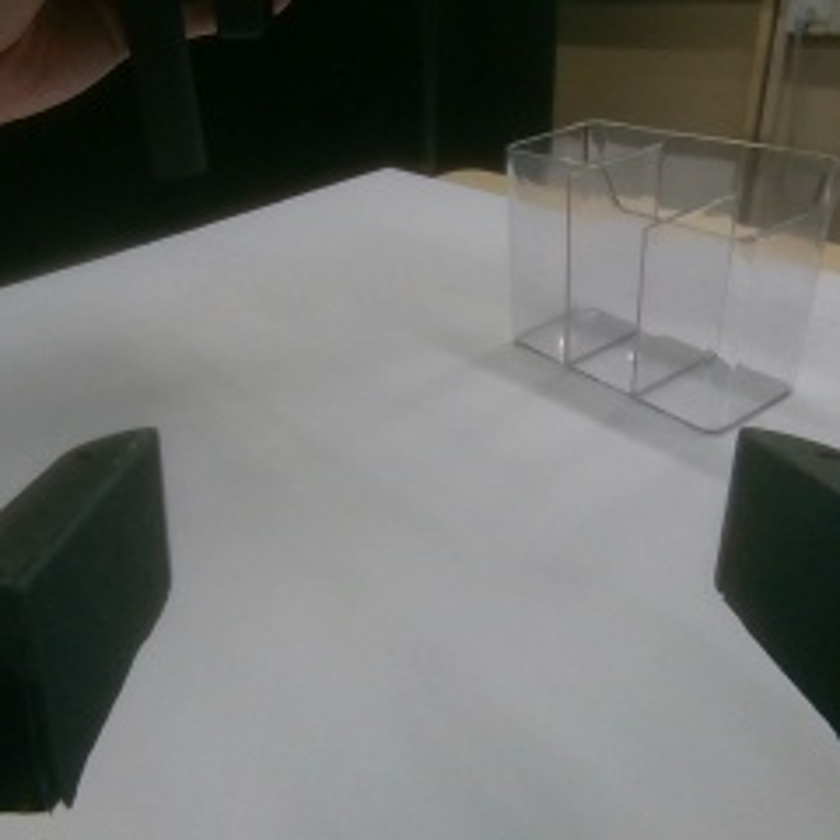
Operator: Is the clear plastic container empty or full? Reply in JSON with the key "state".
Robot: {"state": "empty"}
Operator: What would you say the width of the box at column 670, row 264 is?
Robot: 133 mm
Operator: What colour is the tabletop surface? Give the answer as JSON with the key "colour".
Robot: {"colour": "white"}
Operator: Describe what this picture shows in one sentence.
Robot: A clear plastic container with dividers stands on a white tabletop, with two dark gripper fingers in the foreground and part of a hand at the top left.
